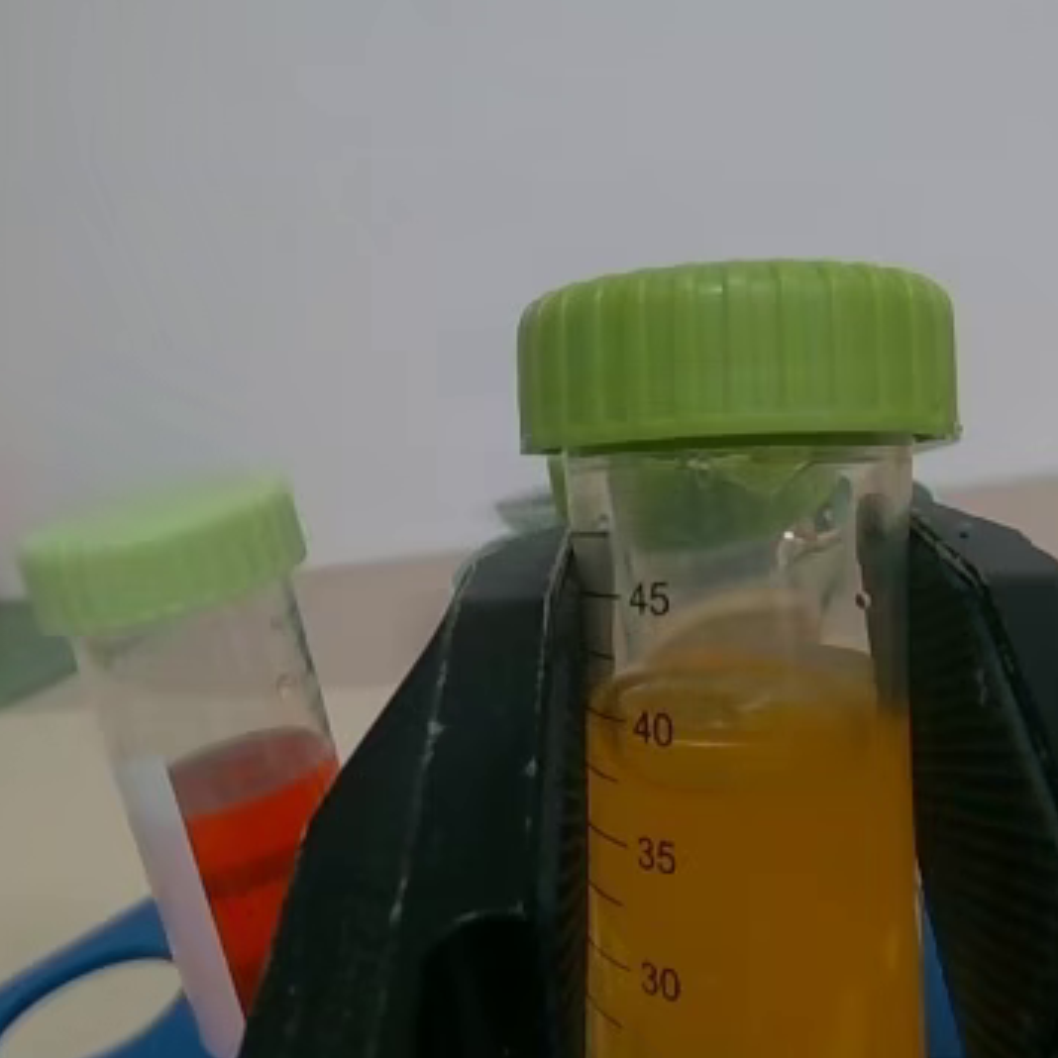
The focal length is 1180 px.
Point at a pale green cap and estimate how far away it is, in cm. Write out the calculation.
Position in the image: (182, 551)
Opposite edges: (29, 591), (299, 519)
Size in pixels = √((299 - 29)² + (591 - 519)²) = 279 px
True size ≈ 3.5 cm
Depth = focal length · true size / size in pixels = 1180 · 3.5 / 279 = 14.8 cm
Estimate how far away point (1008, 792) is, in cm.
6.7
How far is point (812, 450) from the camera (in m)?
0.083
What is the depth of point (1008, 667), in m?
0.072
